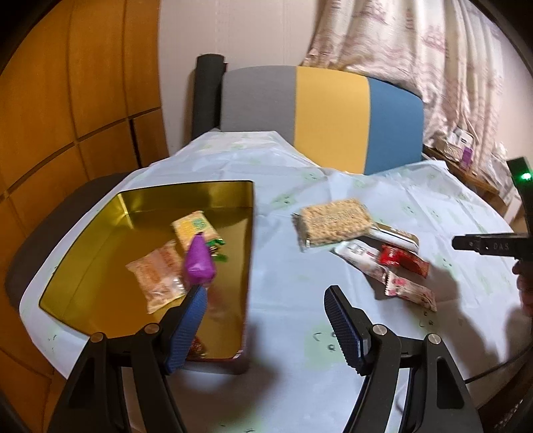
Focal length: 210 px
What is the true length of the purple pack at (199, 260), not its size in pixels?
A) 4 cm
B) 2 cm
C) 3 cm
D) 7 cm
A
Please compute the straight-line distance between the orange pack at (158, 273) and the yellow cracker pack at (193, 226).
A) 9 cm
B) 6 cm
A
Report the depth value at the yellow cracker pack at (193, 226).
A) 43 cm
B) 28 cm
B
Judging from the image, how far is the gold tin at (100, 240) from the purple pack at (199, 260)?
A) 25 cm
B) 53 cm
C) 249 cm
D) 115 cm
A
